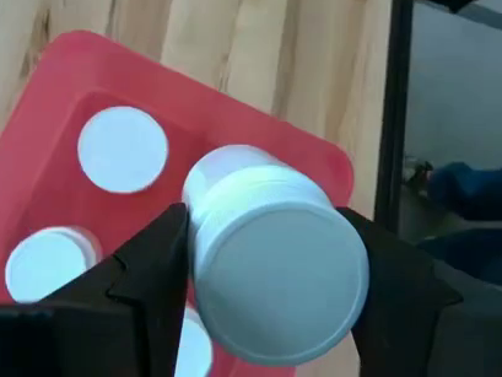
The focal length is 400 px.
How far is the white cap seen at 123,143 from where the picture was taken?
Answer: Around 0.21m.
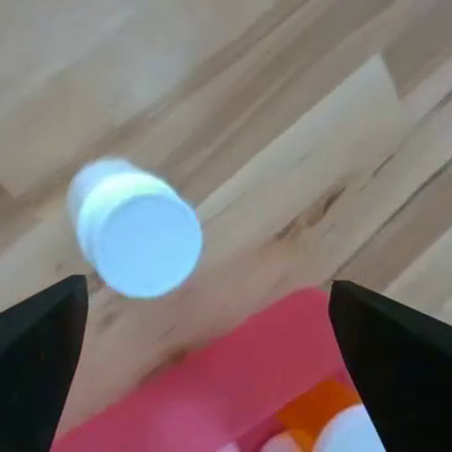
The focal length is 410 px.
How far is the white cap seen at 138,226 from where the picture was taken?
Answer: Around 0.13m.
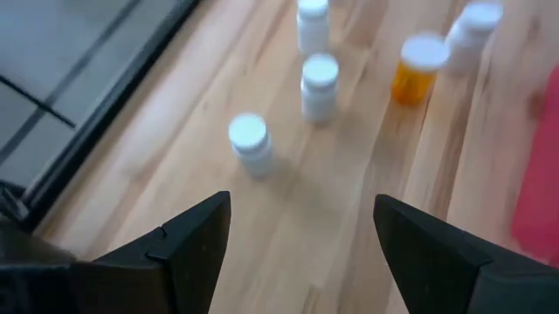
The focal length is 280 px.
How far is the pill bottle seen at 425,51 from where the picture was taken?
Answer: Around 0.28m.
